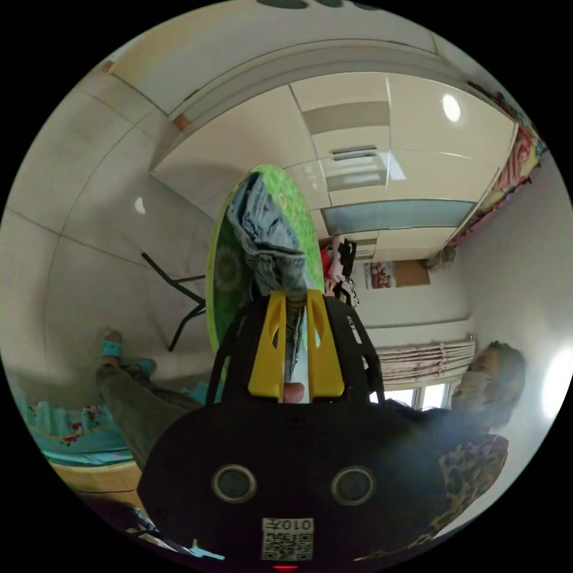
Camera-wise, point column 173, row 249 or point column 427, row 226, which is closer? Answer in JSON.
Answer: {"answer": "point column 173, row 249"}
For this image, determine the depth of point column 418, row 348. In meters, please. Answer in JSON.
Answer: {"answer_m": 1.90}
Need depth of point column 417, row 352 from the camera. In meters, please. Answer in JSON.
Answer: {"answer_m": 1.86}
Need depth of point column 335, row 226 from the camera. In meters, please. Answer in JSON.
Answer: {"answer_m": 1.49}
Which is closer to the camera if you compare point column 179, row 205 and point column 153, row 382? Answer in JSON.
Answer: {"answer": "point column 153, row 382"}
